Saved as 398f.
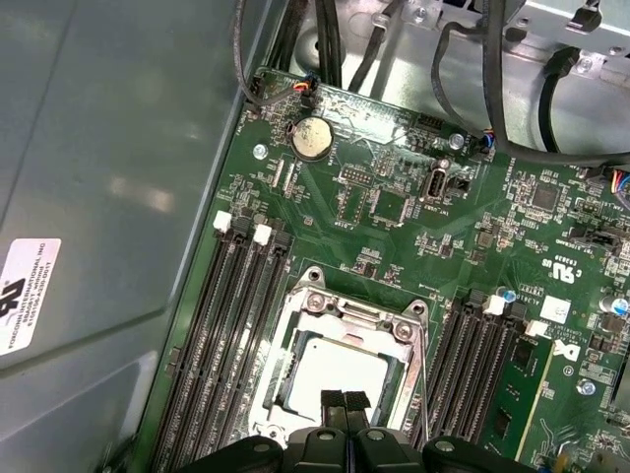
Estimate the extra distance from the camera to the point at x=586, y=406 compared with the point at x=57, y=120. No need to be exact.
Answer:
About 11 centimeters.
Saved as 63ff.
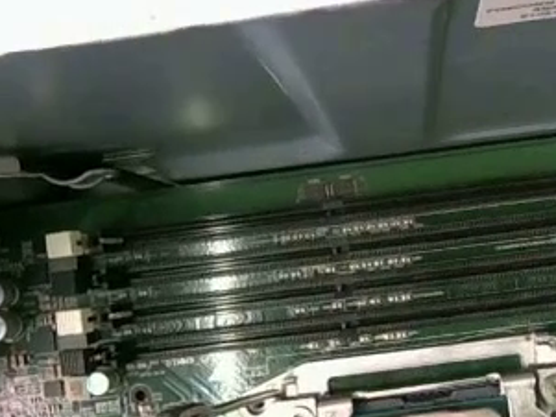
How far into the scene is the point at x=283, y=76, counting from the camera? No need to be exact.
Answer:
About 12 centimeters.
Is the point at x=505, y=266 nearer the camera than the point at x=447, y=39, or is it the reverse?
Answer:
The point at x=447, y=39.
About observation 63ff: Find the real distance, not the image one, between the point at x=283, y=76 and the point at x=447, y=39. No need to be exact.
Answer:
About 3 centimeters.
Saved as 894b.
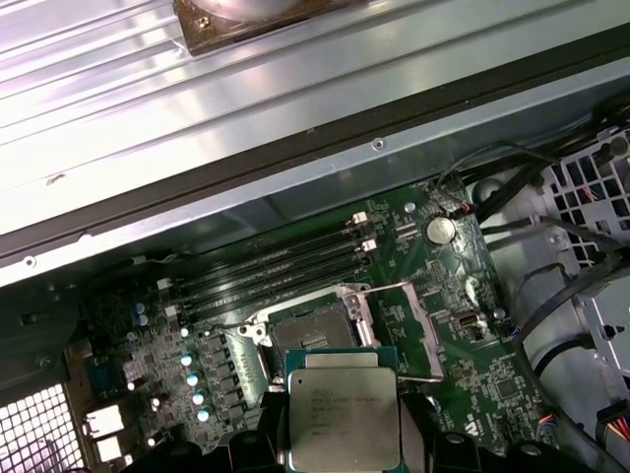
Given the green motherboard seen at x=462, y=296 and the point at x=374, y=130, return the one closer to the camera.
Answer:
The point at x=374, y=130.
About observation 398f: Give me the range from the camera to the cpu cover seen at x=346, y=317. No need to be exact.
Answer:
About 19 centimeters.
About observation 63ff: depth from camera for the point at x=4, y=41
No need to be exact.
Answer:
About 6 centimeters.
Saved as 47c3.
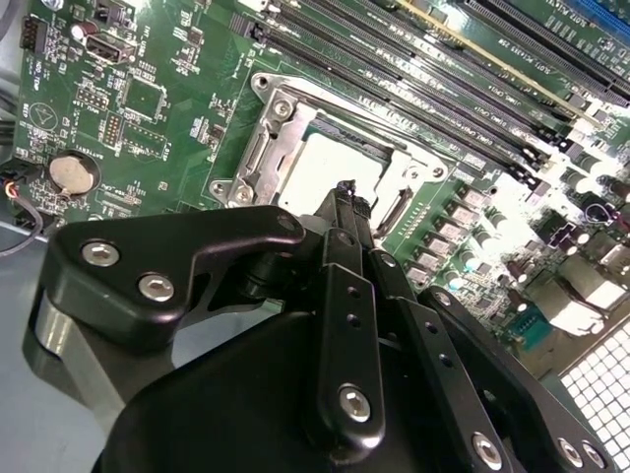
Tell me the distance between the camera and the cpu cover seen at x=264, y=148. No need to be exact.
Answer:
About 18 centimeters.
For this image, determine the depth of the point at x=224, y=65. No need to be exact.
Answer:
About 17 centimeters.
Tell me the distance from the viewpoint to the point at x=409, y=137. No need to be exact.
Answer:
About 18 centimeters.
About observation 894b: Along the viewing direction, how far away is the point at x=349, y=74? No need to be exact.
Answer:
About 32 centimeters.
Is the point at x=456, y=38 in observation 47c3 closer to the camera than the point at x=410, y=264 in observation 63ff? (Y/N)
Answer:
Y.
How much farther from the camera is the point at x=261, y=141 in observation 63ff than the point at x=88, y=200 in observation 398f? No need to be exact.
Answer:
8 centimeters.
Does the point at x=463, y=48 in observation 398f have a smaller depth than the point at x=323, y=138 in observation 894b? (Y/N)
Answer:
N.
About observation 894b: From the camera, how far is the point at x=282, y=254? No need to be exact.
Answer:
About 29 centimeters.
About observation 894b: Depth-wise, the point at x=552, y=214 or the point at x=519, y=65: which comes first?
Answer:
The point at x=519, y=65.
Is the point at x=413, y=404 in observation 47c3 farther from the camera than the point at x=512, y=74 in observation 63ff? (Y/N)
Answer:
N.
